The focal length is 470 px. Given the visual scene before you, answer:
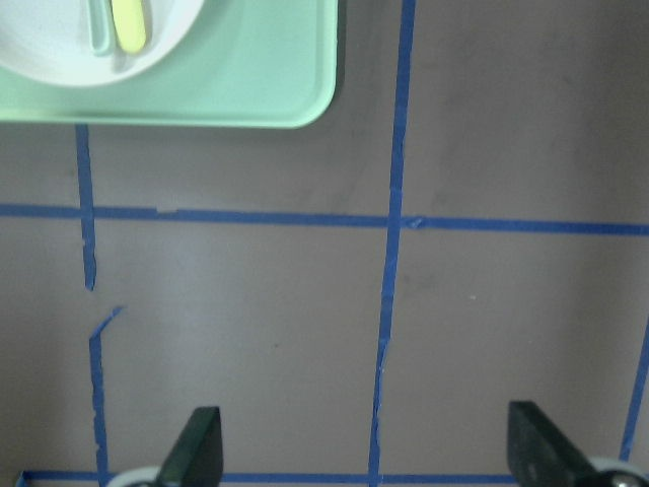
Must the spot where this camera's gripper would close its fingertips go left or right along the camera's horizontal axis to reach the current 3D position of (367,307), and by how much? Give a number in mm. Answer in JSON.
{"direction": "right", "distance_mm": 23}

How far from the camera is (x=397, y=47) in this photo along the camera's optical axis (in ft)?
1.157

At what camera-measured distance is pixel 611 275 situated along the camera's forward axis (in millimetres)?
401

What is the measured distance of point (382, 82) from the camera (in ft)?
1.174

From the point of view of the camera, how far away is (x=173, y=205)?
37.1cm

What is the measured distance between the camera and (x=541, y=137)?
14.66 inches

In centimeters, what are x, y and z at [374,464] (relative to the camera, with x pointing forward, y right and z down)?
(43.1, 4.5, 20.1)

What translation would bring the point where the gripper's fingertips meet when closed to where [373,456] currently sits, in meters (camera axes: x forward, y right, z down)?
(0.269, 0.031, 0.135)

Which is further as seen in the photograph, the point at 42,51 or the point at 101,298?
the point at 101,298

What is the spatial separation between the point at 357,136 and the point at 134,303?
22.6 centimetres

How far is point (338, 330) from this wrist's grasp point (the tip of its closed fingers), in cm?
24.1

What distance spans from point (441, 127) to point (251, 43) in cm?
15.7

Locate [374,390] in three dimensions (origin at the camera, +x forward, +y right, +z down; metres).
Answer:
(0.415, 0.043, 0.128)

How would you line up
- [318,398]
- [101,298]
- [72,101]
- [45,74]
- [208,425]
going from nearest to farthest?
[208,425] → [45,74] → [72,101] → [101,298] → [318,398]

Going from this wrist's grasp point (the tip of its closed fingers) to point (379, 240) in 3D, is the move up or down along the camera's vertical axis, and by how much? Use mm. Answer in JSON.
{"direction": "up", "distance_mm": 61}

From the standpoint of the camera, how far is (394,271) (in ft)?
1.284

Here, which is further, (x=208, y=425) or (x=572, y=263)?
(x=572, y=263)

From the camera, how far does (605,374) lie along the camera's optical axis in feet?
1.385

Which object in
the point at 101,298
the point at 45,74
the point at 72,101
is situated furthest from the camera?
the point at 101,298

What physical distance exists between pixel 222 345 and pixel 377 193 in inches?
7.16

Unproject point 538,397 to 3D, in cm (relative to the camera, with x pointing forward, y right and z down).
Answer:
(42.4, 19.2, 13.7)

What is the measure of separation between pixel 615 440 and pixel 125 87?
52.3cm

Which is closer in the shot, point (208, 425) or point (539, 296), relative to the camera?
point (208, 425)

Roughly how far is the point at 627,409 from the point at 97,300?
1.569ft

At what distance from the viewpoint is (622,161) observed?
1.246 ft

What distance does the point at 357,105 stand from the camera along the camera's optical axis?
1.183ft

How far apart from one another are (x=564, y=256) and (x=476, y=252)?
0.076 metres
